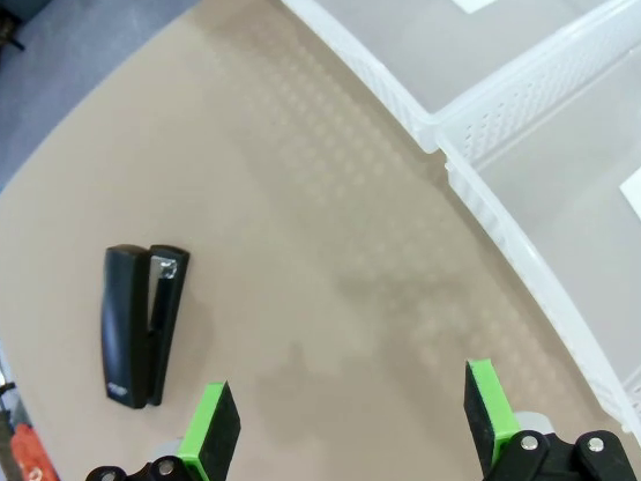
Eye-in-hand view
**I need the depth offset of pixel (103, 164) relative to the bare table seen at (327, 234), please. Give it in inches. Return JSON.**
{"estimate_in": 2.1}

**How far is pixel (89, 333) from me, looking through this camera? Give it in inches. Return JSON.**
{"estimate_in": 12.2}

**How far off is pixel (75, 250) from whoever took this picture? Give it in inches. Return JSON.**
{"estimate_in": 12.9}

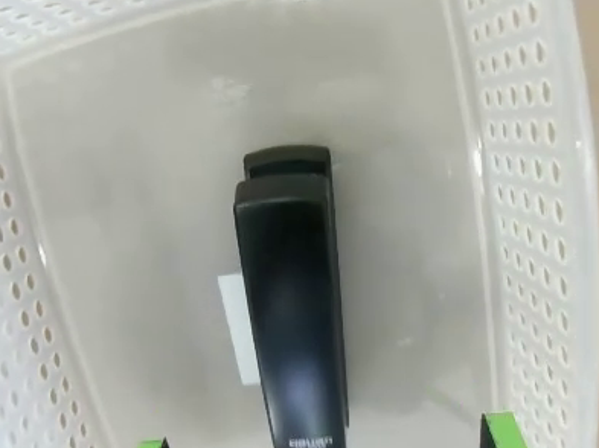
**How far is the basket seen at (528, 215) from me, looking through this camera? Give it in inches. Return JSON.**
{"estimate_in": 7.1}

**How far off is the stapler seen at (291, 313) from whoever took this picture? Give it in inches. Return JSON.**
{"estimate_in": 7.0}

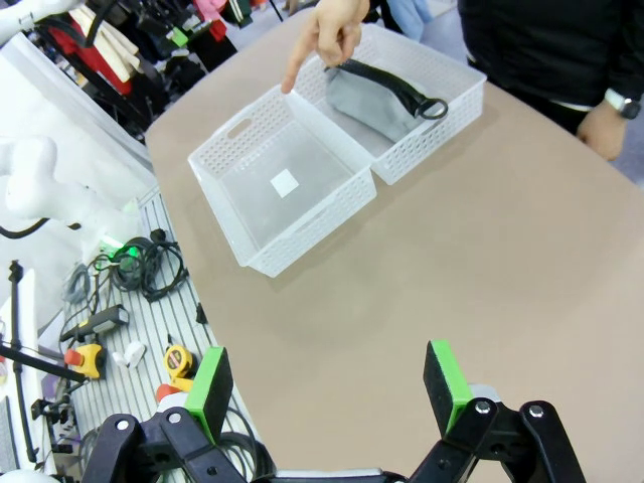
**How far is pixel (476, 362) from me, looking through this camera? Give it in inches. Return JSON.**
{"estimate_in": 14.4}

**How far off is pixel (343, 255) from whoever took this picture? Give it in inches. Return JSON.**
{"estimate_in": 19.4}

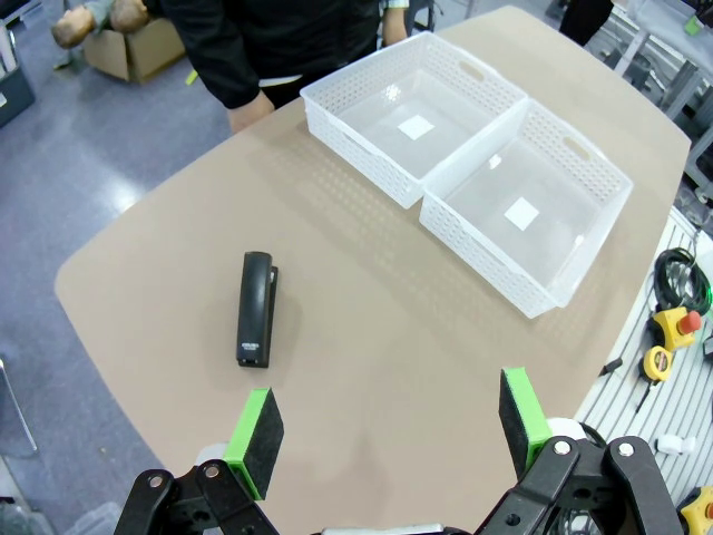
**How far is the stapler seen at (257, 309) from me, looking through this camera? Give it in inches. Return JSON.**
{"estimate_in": 15.7}

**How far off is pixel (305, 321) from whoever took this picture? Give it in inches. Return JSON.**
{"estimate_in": 17.6}

